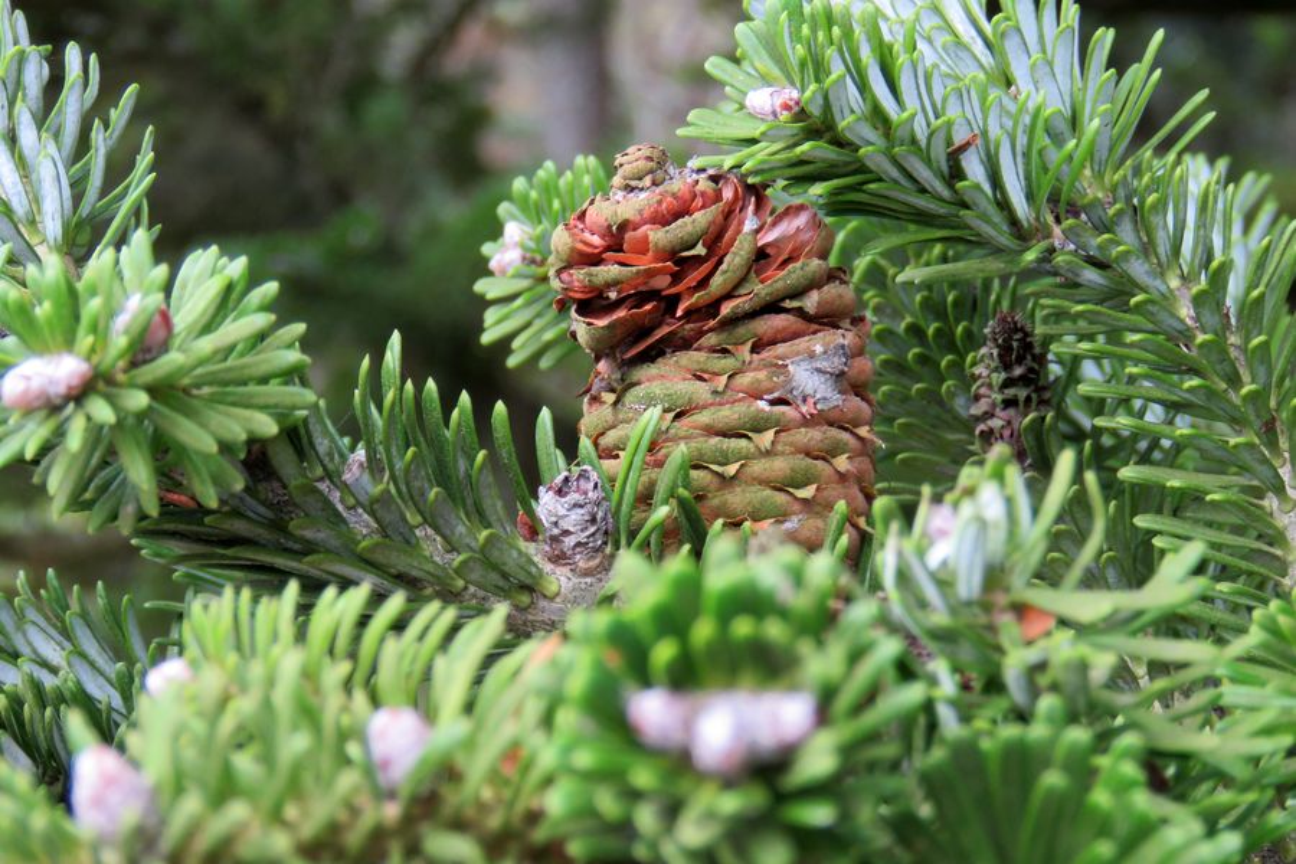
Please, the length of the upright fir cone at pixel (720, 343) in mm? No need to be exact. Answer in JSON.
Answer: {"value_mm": 68}
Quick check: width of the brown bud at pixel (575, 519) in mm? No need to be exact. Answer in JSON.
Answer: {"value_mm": 10}
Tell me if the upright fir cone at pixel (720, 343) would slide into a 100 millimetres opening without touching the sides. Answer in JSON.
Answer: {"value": true}
